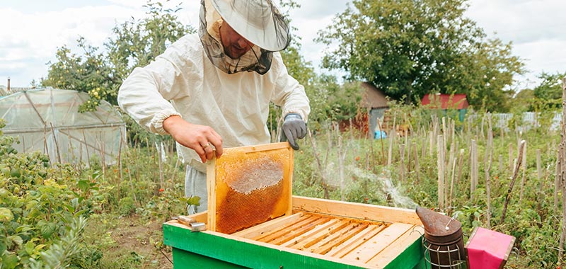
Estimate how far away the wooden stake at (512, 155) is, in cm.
473.8
